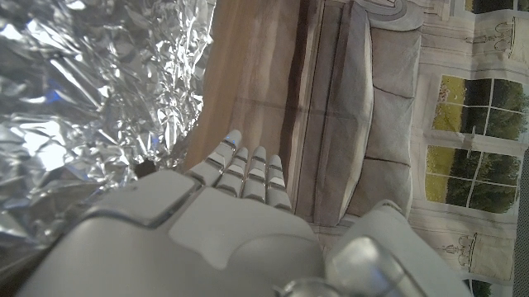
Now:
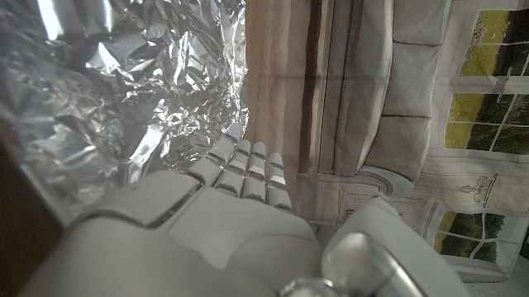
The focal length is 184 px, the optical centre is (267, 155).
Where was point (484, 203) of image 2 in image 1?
[469, 267]
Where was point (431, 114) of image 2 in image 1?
[410, 162]
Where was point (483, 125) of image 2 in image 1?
[458, 180]
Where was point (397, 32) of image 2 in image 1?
[376, 79]
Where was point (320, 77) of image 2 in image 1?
[301, 109]
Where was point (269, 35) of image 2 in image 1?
[250, 59]
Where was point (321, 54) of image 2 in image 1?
[304, 86]
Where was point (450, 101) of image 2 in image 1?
[426, 153]
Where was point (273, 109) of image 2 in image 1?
[247, 136]
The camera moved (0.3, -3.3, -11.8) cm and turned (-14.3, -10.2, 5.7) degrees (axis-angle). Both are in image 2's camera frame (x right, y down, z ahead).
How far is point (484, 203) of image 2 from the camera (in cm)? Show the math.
Same point in image 1: (469, 267)
Lens distortion: small, but non-square pixels can throw off triangulation
Depth by eye ≈ 59.4 cm
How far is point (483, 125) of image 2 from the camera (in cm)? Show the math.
Same point in image 1: (458, 180)
Lens distortion: small
Without the rotation = (458, 180) rotated by (14.3, 10.2, -5.7) degrees = (545, 108)
Disparity in x = 545 − 483 = 62 px
Pixels from centre = 545 − 267 = 278 px
Depth = (focal length × move right − pixels from centre × move ahead) ÷ disparity = (184 × 0.3 − 278 × (-11.8)) ÷ 62 = (55.2 − (-3280.4)) ÷ 62 = 3335.6 ÷ 62 = 53.8 cm
